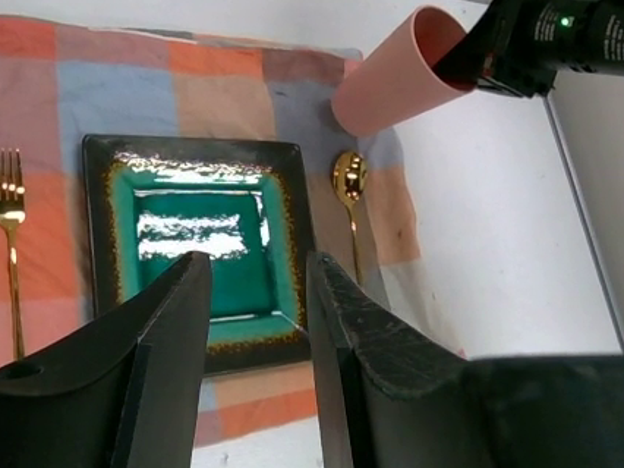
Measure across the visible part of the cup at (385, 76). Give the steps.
Real size ~ 13.4 cm
Endpoints: (331, 102), (454, 45)
Size in pixels = sqrt((454 - 331)**2 + (102 - 45)**2) = 136 px
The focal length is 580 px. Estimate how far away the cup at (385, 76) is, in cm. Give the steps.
Distance from the camera = focal length * real size / size in pixels = 580 * 13.4 / 136 = 57.1 cm
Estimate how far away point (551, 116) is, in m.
0.829
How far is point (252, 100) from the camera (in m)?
0.574
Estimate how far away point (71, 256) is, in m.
0.454
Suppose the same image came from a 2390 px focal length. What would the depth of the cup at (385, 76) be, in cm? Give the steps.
Distance from the camera = focal length * real size / size in pixels = 2390 * 13.4 / 136 = 235.5 cm
